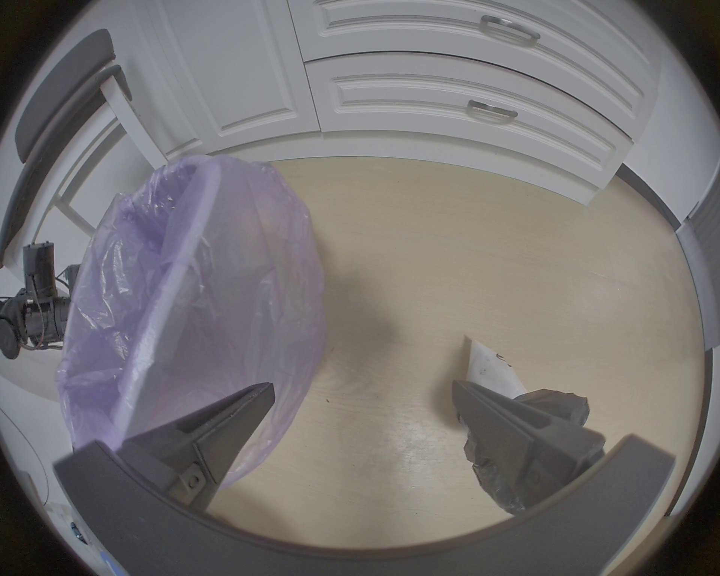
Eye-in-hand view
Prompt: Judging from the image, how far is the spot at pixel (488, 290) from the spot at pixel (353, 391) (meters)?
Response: 0.259 m

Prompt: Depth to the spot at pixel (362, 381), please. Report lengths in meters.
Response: 0.250 m

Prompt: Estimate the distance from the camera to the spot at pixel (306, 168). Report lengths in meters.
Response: 0.486 m

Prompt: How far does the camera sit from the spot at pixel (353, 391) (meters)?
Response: 0.246 m

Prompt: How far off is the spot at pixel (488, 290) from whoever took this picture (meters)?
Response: 0.281 m

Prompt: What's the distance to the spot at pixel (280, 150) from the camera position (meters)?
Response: 0.496 m

